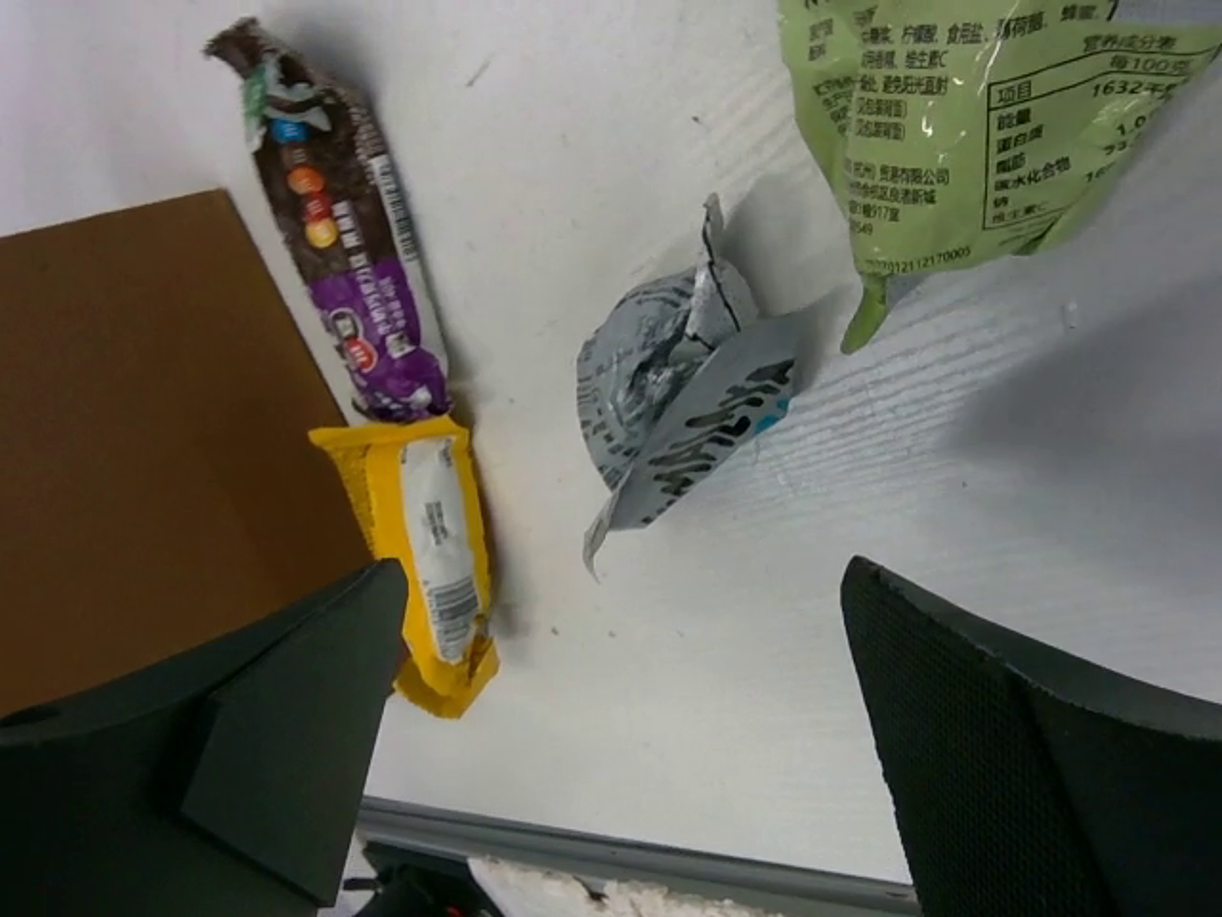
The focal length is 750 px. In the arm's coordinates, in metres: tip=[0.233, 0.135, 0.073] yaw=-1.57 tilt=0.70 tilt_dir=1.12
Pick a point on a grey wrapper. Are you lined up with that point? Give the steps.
Grey wrapper: pixel (676, 392)
Spot straight below the gripper: (722, 473)
Error right in the image ≈ -0.009 m
Error up in the image ≈ 0.022 m
Image right, in the arm's axes = (cos(yaw), sin(yaw)) = (cos(-1.57), sin(-1.57)) = (0.001, -1.000)
Image up, in the arm's axes = (-sin(yaw), cos(yaw)) = (1.000, 0.001)
Move = error right * image right + error up * image up = -0.009 * (0.001, -1.000) + 0.022 * (1.000, 0.001) = (0.022, 0.009) m
Target = tip + move = (0.233, 0.135) + (0.022, 0.009) = (0.255, 0.144) m
Length of the move = sqrt(0.022^2 + 0.009^2) = 0.024 m
Lined up (within 0.02 m)? 0.024 >= 0.02, so no
